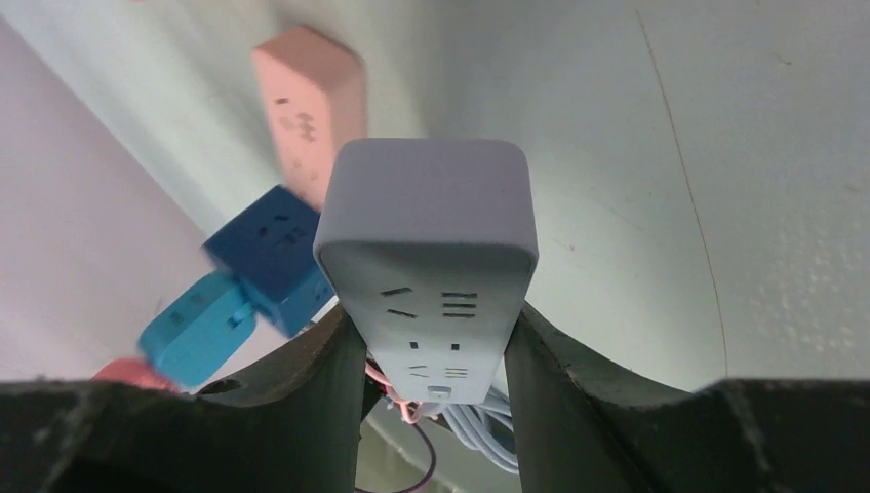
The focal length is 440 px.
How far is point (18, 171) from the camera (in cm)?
57.1
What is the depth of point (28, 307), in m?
0.587
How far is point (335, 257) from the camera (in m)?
0.085
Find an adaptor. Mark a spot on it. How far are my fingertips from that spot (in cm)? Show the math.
Where the fingertips would meet: pixel (437, 299), depth ≈ 14.9 cm
Adaptor: pixel (427, 240), depth ≈ 7.8 cm
Forward = object depth − fingertip depth = 7.8 − 14.9 = -7.1 cm
Right of the fingertips ≈ -0.2 cm
Down from the fingertips ≈ -1.8 cm
Total distance = √(forward² + right² + down²) = √((-7.1)² + (-0.2)² + (-1.8)²) = 7.3 cm
